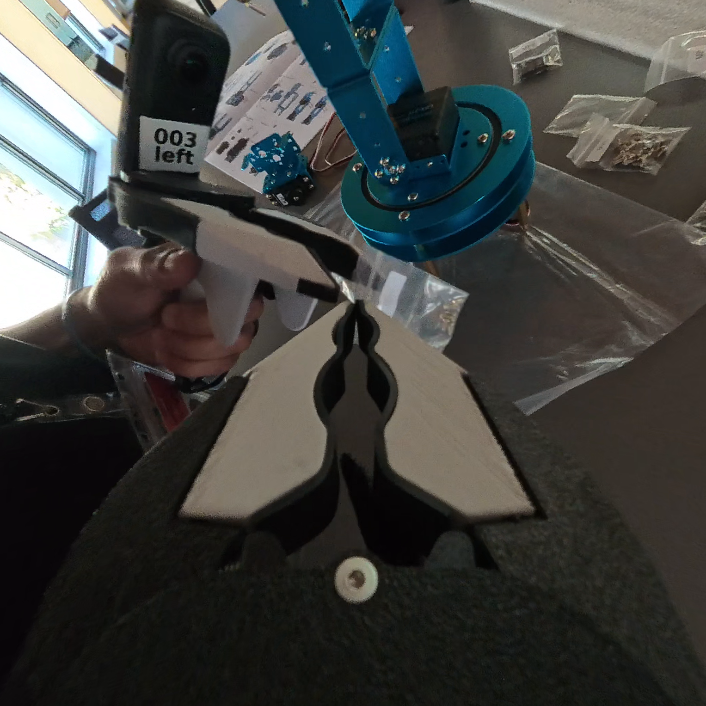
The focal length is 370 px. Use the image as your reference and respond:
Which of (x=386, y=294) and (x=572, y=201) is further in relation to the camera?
(x=572, y=201)

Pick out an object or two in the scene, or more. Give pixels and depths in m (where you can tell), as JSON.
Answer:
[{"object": "small clear zip bag", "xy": [389, 285]}, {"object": "blue turntable", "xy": [455, 186], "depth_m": 0.205}]

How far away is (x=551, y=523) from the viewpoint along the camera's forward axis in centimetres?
6.2

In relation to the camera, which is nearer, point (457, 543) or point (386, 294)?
point (457, 543)

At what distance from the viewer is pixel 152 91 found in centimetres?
18.9

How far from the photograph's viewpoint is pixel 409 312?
0.15 meters

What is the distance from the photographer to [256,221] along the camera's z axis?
200mm

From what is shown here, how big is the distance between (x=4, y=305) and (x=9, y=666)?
2.72 meters

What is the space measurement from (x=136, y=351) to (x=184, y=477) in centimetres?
20.3

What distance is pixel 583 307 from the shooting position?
216 mm

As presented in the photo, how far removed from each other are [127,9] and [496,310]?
22.797 feet

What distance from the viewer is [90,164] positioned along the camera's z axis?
3.89 meters

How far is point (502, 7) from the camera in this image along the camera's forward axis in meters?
0.38

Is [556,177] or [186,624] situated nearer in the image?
[186,624]

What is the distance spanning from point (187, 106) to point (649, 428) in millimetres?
292

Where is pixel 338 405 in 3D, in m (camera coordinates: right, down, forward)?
(-0.009, 0.037, 0.270)

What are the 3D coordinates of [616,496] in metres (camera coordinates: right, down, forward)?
(0.124, 0.067, 0.174)

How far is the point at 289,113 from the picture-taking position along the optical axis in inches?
20.14
